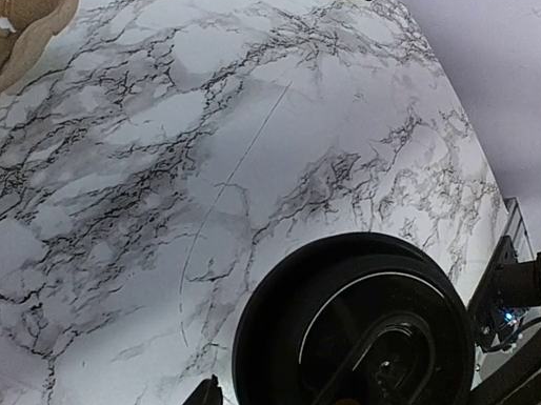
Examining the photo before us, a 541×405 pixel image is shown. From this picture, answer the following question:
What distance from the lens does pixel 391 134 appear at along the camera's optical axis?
13.43 inches

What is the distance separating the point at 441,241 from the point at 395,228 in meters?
0.082

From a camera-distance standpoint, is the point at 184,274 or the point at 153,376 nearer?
the point at 153,376

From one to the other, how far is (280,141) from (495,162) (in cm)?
48.4

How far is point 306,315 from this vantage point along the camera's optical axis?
8.9 cm

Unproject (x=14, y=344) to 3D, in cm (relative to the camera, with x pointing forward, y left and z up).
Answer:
(13.5, 12.8, -6.8)

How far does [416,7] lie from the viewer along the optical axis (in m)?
0.517

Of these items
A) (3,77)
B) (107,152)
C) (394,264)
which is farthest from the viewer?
(107,152)

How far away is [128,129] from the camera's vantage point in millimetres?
197

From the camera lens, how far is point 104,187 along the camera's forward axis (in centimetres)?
18.2

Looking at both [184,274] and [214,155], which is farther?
[214,155]

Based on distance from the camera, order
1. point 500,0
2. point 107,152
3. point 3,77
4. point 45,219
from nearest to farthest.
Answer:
point 3,77 < point 45,219 < point 107,152 < point 500,0

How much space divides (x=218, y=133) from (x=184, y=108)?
2.8cm

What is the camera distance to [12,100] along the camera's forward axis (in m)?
0.160

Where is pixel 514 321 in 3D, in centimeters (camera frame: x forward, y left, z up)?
(40.9, -35.1, -17.2)

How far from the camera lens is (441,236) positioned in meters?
0.350

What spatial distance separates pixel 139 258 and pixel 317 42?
0.253 meters

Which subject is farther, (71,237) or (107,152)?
(107,152)

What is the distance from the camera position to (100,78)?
0.635 ft

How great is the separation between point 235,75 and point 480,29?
0.460 meters

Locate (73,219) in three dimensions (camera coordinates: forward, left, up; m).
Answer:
(0.168, 0.104, -0.008)

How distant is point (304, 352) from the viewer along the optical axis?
8.9cm

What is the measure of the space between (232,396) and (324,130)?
0.211 metres
